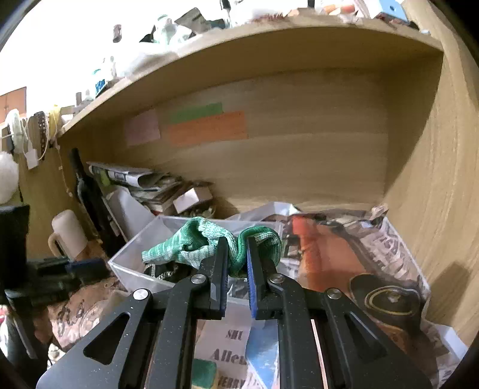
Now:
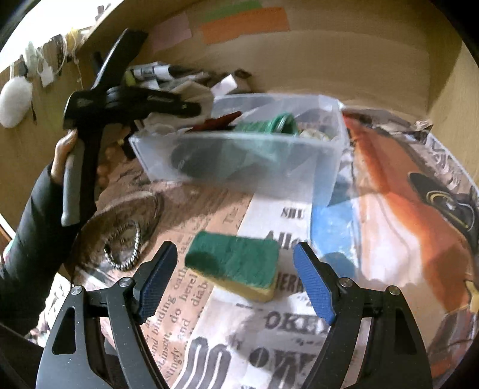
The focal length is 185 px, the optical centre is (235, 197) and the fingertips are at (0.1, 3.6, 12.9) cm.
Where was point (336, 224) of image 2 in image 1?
[267, 343]
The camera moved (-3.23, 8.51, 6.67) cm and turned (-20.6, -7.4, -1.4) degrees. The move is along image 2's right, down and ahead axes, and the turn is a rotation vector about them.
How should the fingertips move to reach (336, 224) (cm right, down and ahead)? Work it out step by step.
Same point in image 1: (267, 343)
Lens distortion: too large to triangulate
Depth by eye ~ 15.1 cm
Right of the camera ~ 9.3 cm
Down from the camera ~ 2.5 cm
Offset = (right, down, depth) - fingertips = (9.3, 2.5, 15.1) - (0.1, 3.6, 12.9) = (9.2, -1.1, 2.2) cm
Between the fingers? no
